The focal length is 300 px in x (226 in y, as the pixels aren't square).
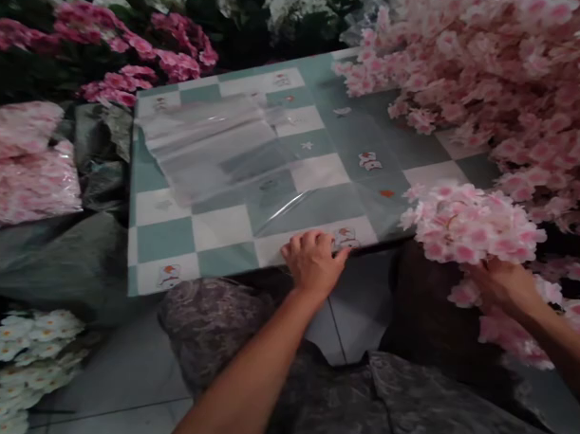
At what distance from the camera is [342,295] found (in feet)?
2.895

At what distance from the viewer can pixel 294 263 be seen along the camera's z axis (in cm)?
45.5

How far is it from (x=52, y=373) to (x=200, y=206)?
0.727 m

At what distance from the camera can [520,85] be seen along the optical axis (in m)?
0.459

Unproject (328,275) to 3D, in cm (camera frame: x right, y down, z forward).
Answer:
(5.8, 11.3, 42.7)

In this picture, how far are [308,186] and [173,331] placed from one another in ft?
1.221

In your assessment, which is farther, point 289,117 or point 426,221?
point 289,117

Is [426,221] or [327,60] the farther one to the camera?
[327,60]

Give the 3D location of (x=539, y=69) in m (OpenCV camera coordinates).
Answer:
(0.341, -0.269, 0.366)

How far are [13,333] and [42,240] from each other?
29.2cm

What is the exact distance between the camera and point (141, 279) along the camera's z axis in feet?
1.833

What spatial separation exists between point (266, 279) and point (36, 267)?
1.614ft

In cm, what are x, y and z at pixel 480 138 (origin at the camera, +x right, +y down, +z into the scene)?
(35.4, -19.5, 51.1)

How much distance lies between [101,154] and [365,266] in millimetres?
781

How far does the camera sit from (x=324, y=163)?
594 millimetres

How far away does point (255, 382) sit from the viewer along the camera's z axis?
299mm

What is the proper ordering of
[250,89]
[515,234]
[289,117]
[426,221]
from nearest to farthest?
1. [515,234]
2. [426,221]
3. [289,117]
4. [250,89]

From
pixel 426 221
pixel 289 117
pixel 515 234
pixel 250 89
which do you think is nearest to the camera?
pixel 515 234

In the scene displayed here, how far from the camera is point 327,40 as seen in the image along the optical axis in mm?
995

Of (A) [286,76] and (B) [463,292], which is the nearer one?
(B) [463,292]

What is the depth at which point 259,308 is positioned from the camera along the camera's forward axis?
507mm

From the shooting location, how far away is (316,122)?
26.16 inches

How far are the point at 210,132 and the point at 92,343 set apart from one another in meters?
0.865
